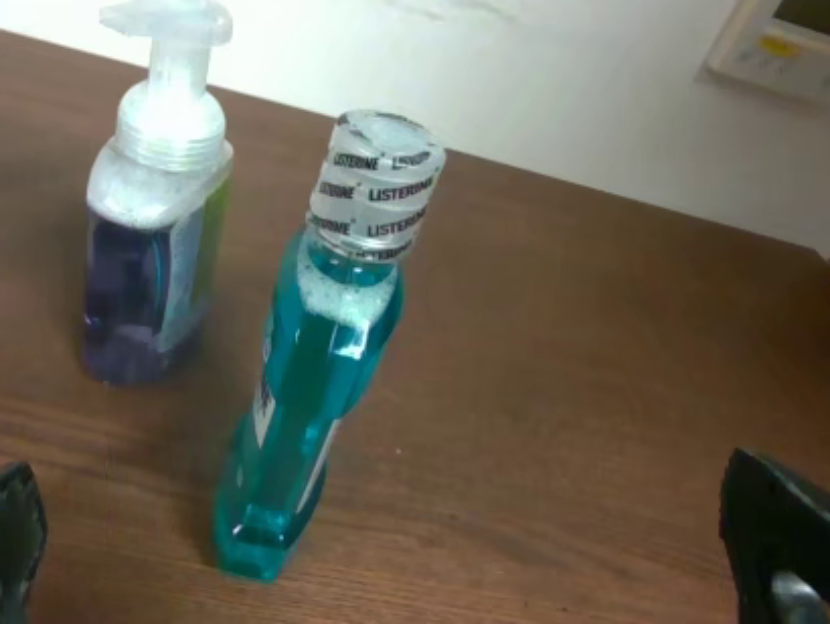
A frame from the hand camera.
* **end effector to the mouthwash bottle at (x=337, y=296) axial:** 8.6 cm
